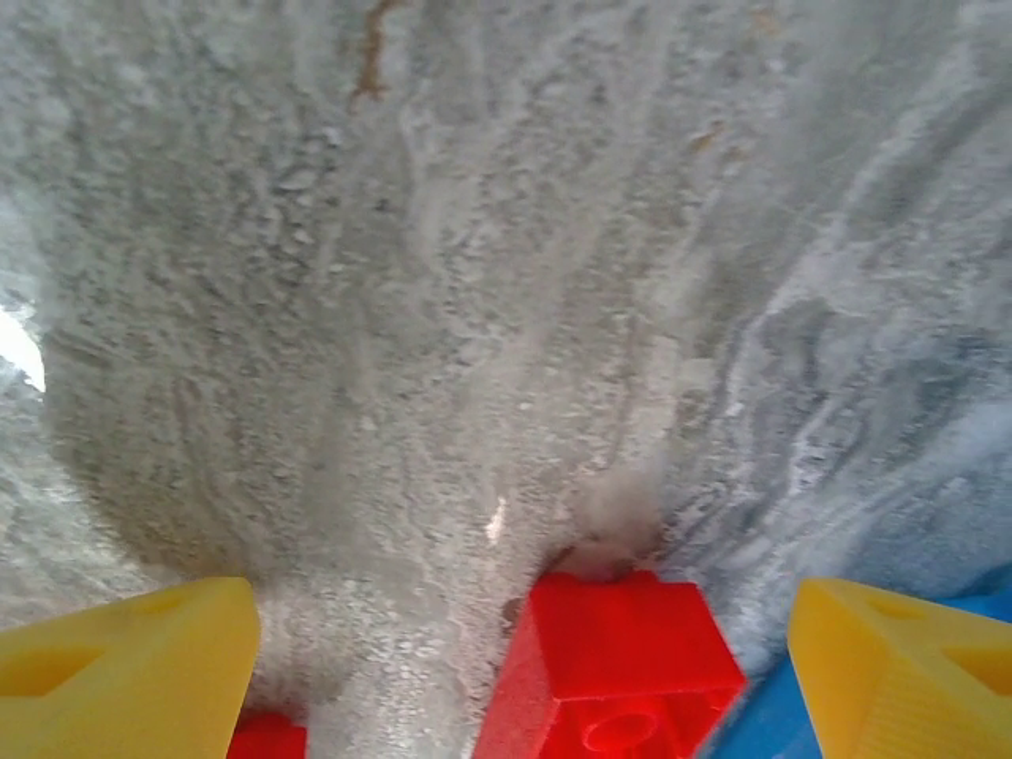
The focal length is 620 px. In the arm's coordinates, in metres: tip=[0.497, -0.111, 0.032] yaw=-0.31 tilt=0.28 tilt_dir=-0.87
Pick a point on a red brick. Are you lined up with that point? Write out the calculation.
Red brick: at (611, 664)
Where the gripper would land: (505, 554)
Error right in the image ≈ 0.012 m
Error up in the image ≈ -0.007 m
Image right, in the arm's axes = (cos(yaw), sin(yaw)) = (cos(-0.31), sin(-0.31)) = (0.952, -0.305)
Image up, in the arm's axes = (-sin(yaw), cos(yaw)) = (0.305, 0.952)
Move = error right × image right + error up × image up = 0.012 × (0.952, -0.305) + (-0.007) × (0.305, 0.952) = (0.009, -0.010) m
New position = tip + move = (0.497, -0.111) + (0.009, -0.010) = (0.506, -0.121) m
Length of the move = √(0.009² + (-0.010)²) = 0.013 m
Lined up (within 0.02 m)? 0.013 < 0.02, so yes
